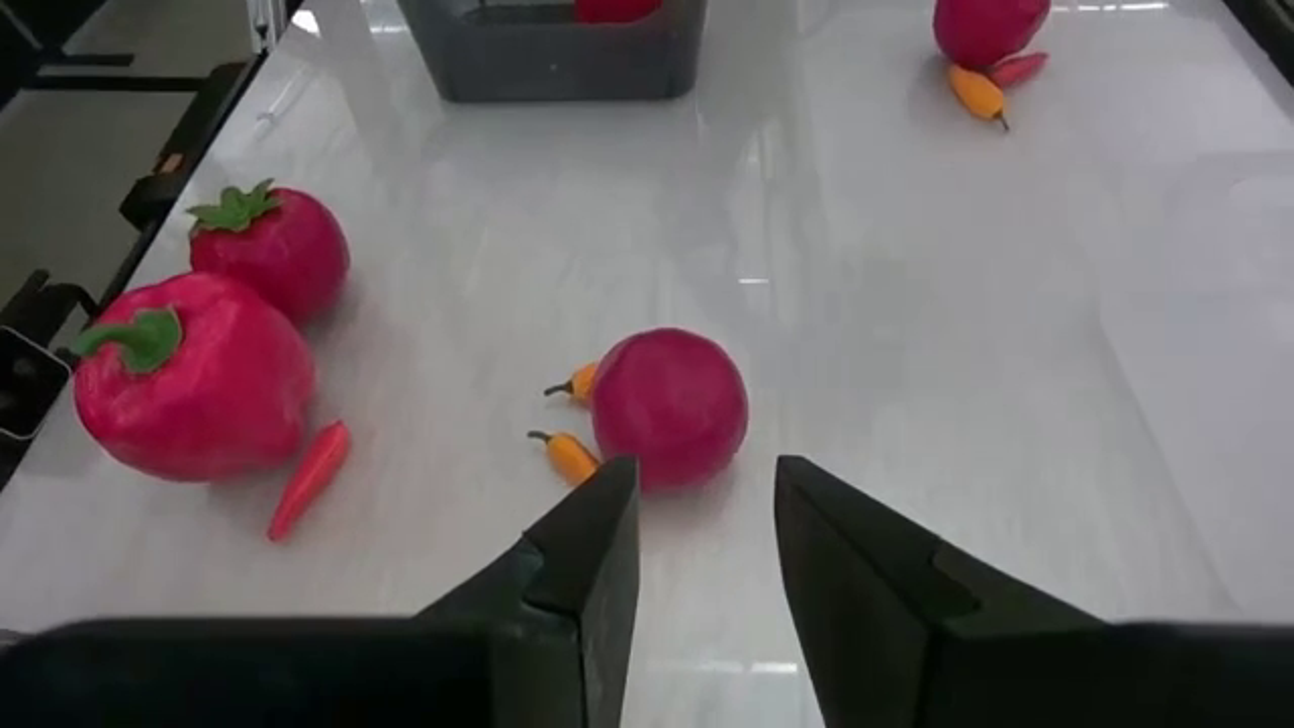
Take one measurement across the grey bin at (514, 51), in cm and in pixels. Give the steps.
Actual span ≈ 17.6 cm
Edge pixels: (421, 51), (698, 51)
Span in the image = 698 - 421 = 277 px
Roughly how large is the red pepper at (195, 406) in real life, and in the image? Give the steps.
Actual span ≈ 8.3 cm
Edge pixels: (190, 273), (198, 480)
Span in the image = √((198 - 190)² + (480 - 273)²) = 207 px
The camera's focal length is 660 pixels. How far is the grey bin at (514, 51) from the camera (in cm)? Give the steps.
Depth = focal length · actual span / span in the image = 660 · 17.6 / 277 = 41.9 cm
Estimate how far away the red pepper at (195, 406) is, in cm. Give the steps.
Depth = focal length · actual span / span in the image = 660 · 8.3 / 207 = 26.5 cm
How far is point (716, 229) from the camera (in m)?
0.378
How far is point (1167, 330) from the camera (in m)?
0.333
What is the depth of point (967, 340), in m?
0.332
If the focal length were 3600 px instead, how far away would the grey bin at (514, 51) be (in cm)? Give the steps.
Depth = focal length · actual span / span in the image = 3600 · 17.6 / 277 = 228.7 cm
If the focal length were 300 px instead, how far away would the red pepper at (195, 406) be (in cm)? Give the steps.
Depth = focal length · actual span / span in the image = 300 · 8.3 / 207 = 12.0 cm
